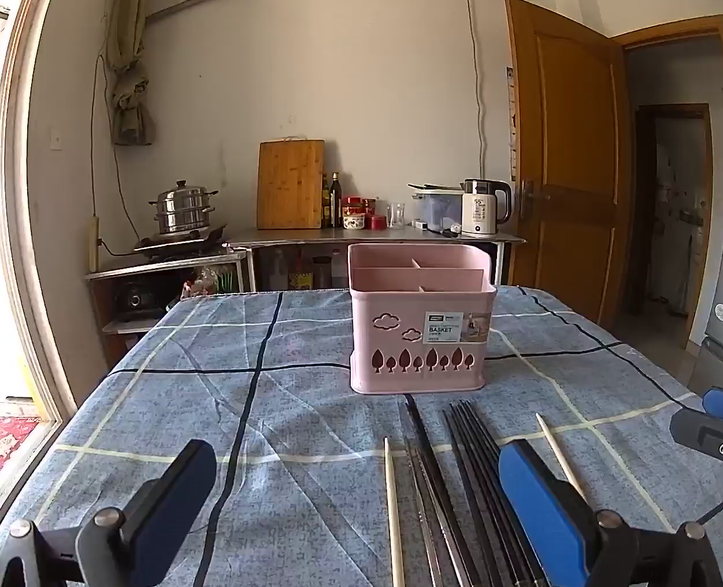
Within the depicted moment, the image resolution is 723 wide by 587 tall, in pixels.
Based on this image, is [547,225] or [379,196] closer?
[547,225]

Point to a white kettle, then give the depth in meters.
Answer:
(482, 207), 1.336 meters

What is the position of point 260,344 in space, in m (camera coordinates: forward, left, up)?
(0.461, 0.135, -0.066)

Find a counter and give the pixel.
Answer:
(373, 236)

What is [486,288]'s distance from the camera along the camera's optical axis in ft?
1.20

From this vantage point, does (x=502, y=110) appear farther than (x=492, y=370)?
Yes

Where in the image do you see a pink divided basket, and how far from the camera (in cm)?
(419, 343), 35.0 cm

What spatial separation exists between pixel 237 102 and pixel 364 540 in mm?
1843

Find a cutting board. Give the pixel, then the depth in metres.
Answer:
[292, 184], 1.608 metres

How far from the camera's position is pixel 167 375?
1.246 feet

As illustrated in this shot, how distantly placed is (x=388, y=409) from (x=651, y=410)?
1.009 feet

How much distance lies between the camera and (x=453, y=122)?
1656mm

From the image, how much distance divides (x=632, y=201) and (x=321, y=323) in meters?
1.94

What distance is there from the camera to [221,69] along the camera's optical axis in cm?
144.6

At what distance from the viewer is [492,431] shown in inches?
11.43

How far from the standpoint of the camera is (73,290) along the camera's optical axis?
1074 millimetres

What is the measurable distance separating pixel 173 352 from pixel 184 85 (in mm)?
1660

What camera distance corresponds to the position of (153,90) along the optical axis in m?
1.40

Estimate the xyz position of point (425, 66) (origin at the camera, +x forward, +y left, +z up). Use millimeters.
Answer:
(1555, -330, 1195)

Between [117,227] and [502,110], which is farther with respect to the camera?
[502,110]

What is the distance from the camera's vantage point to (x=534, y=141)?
1.37 meters

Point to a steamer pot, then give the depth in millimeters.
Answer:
(182, 210), 1314 millimeters

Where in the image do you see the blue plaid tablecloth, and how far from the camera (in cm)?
[274,407], 32.9 cm
